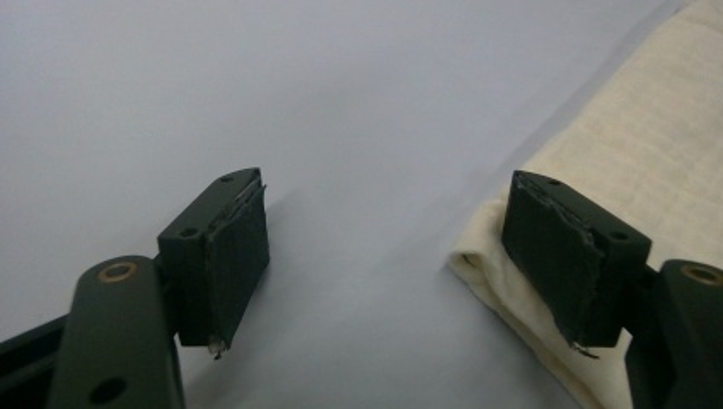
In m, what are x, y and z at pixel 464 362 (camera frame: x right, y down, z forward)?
(0.026, 0.040, 0.094)

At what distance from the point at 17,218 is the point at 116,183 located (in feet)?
0.087

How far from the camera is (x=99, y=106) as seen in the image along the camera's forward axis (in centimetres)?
12.3

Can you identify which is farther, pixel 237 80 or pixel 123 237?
pixel 237 80

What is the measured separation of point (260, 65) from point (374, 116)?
4.6 cm

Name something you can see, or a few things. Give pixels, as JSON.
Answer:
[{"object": "cloth", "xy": [630, 171]}]

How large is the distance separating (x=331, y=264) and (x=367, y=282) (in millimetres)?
11

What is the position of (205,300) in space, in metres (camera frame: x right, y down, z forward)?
(-0.029, 0.018, 0.068)

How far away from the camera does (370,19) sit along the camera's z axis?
0.492 ft

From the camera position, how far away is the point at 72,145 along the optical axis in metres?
0.115

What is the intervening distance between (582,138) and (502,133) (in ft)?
0.091

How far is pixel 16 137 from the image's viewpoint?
0.379 ft

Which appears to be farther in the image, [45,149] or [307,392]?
[45,149]

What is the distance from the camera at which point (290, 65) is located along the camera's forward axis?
0.135 metres

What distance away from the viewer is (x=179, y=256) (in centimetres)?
6.7

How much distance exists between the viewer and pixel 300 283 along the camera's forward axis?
0.099 meters

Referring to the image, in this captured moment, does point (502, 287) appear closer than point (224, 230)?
No

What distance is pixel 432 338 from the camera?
9.6cm
